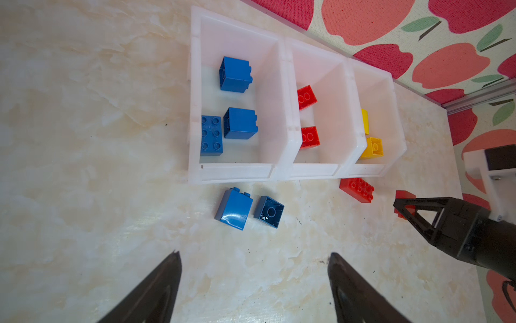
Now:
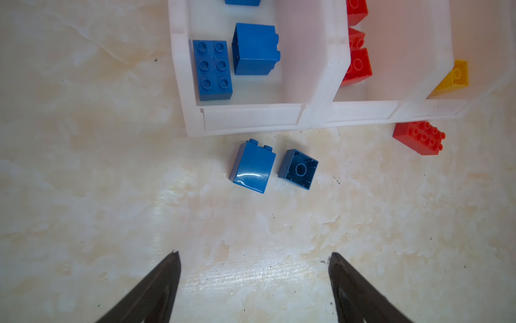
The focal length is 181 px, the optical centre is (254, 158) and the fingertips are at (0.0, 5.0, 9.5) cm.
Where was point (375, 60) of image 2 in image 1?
[321, 134]
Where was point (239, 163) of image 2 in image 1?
[225, 206]
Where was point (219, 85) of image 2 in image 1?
[213, 147]
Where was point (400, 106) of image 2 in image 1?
[339, 168]
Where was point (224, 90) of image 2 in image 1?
[216, 150]
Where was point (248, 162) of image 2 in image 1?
[231, 205]
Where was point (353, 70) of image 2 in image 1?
[307, 140]
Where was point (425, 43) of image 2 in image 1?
[349, 129]
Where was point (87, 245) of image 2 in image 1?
[84, 277]
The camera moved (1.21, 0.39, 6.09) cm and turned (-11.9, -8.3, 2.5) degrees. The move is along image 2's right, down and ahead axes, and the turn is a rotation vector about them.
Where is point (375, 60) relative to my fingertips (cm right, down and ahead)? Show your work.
In image 1: (321, 134)
Lens distortion: small, but non-square pixels can throw off triangulation
Depth by eye ≈ 22.3 cm
Right of the camera ≈ 15.0 cm
Down from the camera ≈ -11.4 cm
From the fingertips = (right, down, depth) - fingertips = (15.0, -11.4, 22.3) - (0.0, 5.0, 9.5) = (15.0, -16.4, 12.8) cm
Between the fingers? no
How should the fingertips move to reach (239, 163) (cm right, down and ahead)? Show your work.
In image 1: (225, 206)
Lens distortion: small
Corrected for the turn = (225, 206) rotated by (11.9, 8.3, -2.5) degrees = (253, 168)
Parallax in x = 253 - 239 = 14 px
Pixels from centre = 253 - 254 = -1 px
Depth = (focal length * move right - pixels from centre * move ahead) / parallax = (181 * 1.21 - (-1) * 6.09) / 14 = (219.01 - (-6.09)) / 14 = 225.1 / 14 = 16.1 cm
Right of the camera = (x - centre x) * depth / focal length = (239 - 254) * 16.1 / 181 = -1.3 cm
Down from the camera = (y - centre y) * depth / focal length = (163 - 158) * 16.1 / 181 = 0.4 cm
From the fingertips = (right, down, depth) - fingertips = (-1.3, 0.4, 16.1) - (0.0, 5.0, 9.5) = (-1.3, -4.6, 6.6) cm
Between the fingers? no
